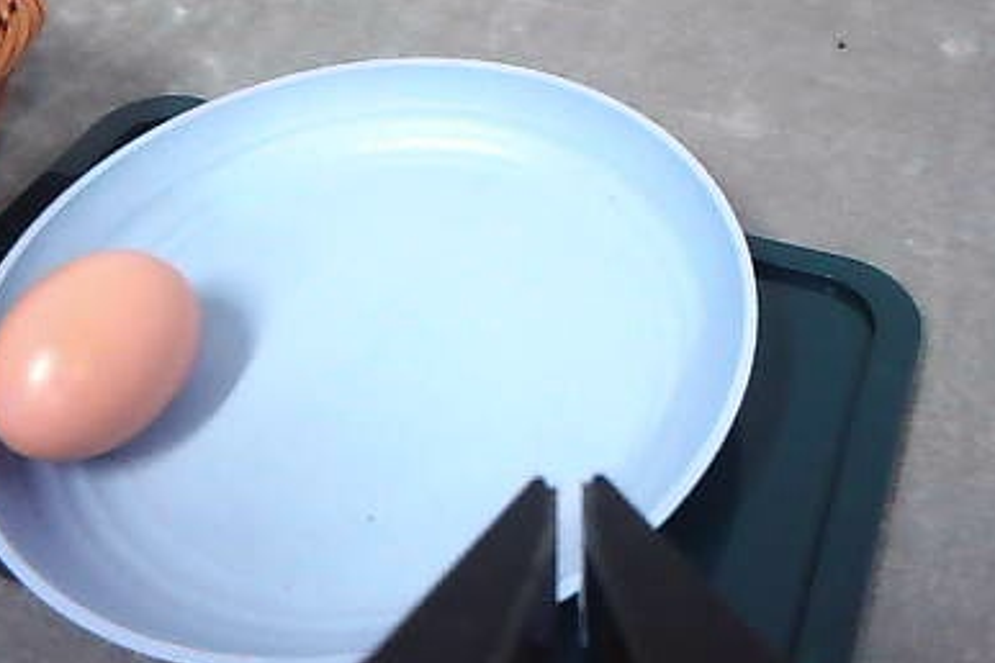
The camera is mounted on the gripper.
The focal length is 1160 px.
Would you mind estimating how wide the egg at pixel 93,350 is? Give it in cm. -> I'd estimate 5.5 centimetres.
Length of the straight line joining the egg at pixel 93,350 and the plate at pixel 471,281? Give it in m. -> Straight line: 0.102 metres.
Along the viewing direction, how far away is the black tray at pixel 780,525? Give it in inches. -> The camera is 10.9 inches from the black tray at pixel 780,525.
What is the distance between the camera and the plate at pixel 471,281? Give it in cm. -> Approximately 32.7 centimetres.
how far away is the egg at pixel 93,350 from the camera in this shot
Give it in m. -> That's 0.270 metres.
